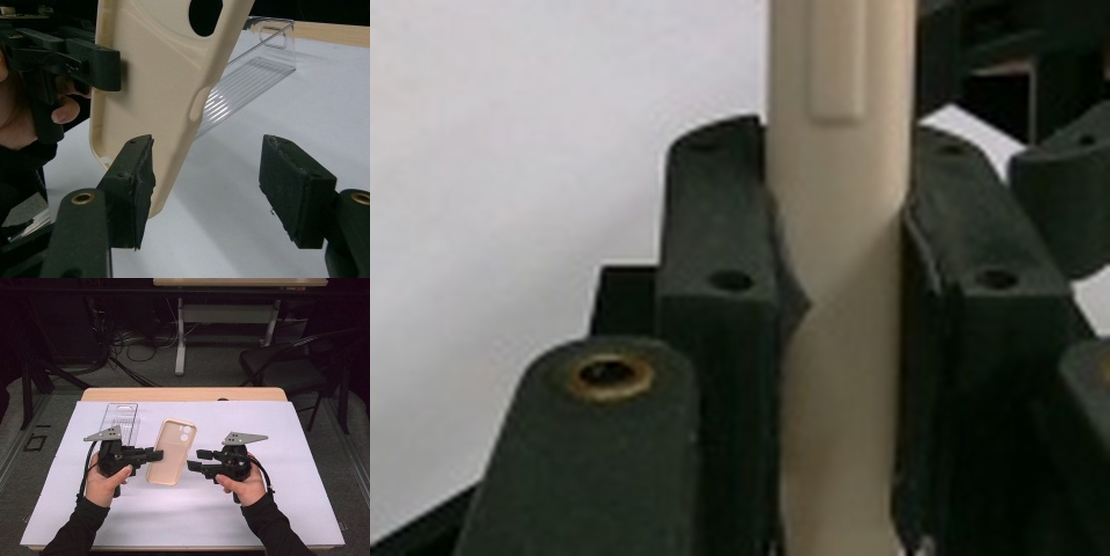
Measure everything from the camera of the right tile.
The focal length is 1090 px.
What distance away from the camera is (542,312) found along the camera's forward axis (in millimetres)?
333

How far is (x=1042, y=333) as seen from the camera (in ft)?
0.251

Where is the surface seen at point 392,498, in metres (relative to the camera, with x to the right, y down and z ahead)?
(-0.084, 0.053, 0.267)

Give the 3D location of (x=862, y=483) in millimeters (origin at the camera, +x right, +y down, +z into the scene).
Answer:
(11, 18, 100)

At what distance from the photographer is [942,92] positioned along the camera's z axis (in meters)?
0.212

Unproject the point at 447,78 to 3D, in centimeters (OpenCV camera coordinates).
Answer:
(-10.9, -7.5, 40.2)

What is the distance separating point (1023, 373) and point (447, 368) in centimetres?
24.9

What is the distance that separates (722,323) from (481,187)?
0.300 metres

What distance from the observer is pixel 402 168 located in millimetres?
356

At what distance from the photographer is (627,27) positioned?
1.598ft

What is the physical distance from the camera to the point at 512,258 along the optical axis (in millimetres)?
347

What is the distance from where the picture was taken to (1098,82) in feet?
0.751

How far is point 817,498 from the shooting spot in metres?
0.100

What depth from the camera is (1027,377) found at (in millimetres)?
77
